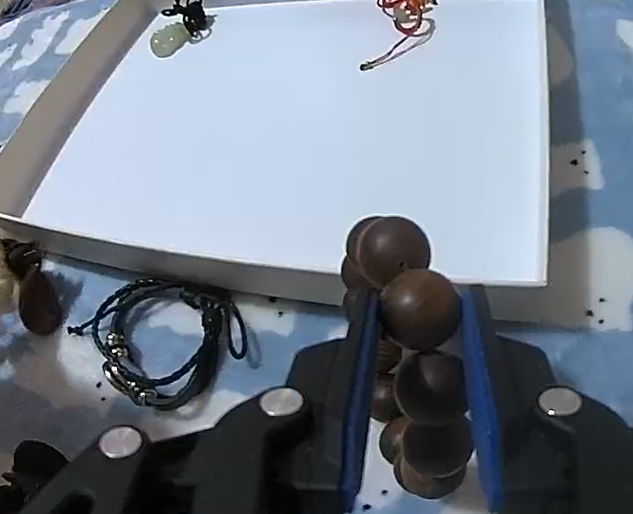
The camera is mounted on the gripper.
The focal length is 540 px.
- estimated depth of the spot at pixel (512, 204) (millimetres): 235
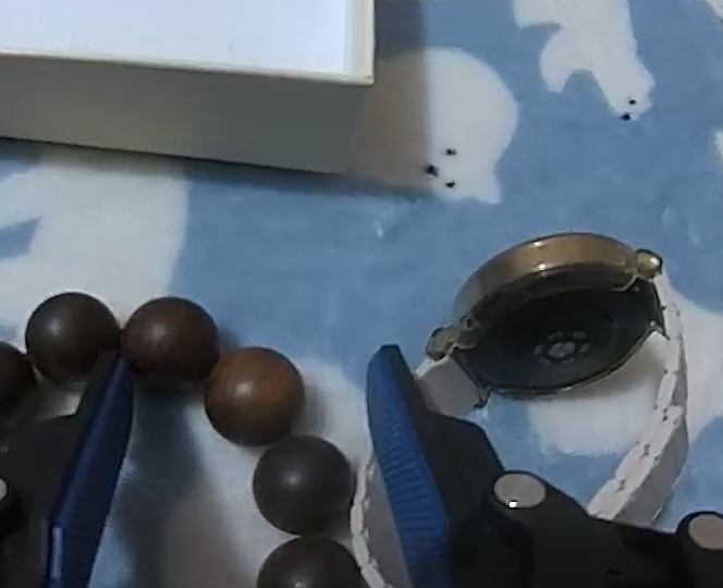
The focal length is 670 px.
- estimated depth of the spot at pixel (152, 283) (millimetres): 142
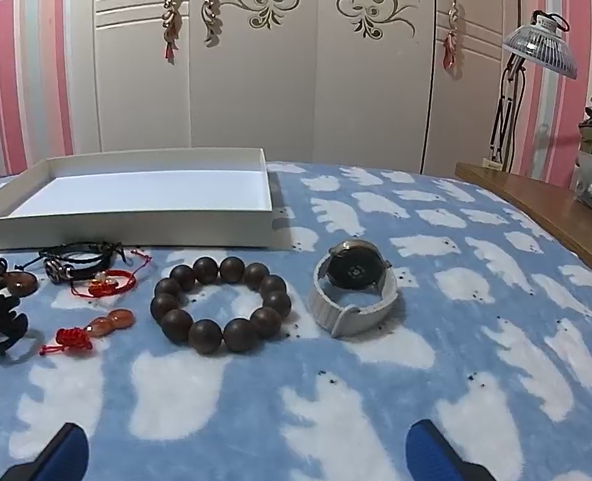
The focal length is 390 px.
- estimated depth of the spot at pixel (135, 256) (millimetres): 306
